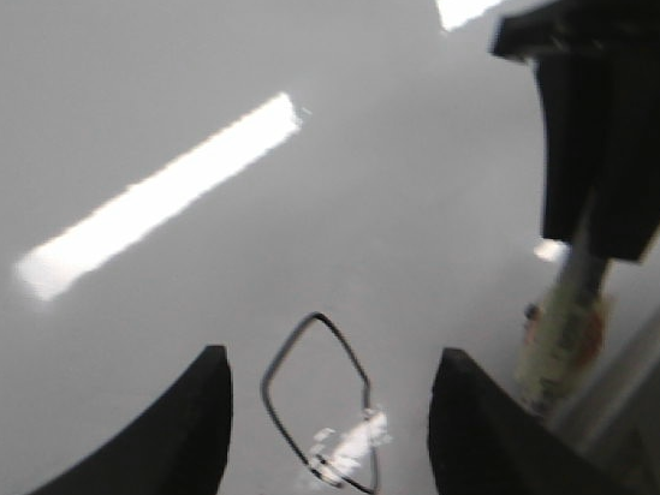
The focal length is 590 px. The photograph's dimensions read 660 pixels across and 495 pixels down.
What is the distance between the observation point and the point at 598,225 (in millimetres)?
190

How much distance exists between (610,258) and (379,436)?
0.482 feet

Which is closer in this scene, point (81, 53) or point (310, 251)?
point (310, 251)

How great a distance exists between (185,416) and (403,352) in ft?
0.767

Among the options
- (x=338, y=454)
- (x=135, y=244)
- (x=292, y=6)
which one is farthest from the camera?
(x=292, y=6)

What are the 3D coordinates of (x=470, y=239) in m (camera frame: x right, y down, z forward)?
(0.082, -0.005, 0.347)

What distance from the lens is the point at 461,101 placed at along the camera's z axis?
0.399m

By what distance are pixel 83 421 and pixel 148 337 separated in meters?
0.046

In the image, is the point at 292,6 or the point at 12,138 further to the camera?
the point at 292,6

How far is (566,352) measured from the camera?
0.202m

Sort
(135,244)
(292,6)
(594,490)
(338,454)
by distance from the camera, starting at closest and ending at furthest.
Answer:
(594,490), (338,454), (135,244), (292,6)

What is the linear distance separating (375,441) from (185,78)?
24.9 centimetres

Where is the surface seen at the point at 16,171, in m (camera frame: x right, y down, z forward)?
(-0.174, -0.042, 0.330)

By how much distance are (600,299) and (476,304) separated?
0.132m

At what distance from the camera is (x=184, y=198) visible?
13.21 inches

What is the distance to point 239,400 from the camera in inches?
11.23

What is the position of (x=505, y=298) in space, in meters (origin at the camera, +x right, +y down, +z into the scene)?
(0.098, 0.028, 0.333)

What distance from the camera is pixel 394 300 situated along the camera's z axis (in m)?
0.321

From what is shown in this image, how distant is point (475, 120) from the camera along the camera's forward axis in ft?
1.284

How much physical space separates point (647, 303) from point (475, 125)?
14.9 cm

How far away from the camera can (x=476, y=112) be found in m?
0.396

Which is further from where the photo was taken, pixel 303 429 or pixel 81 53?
pixel 81 53

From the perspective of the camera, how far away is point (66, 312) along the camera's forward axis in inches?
11.67
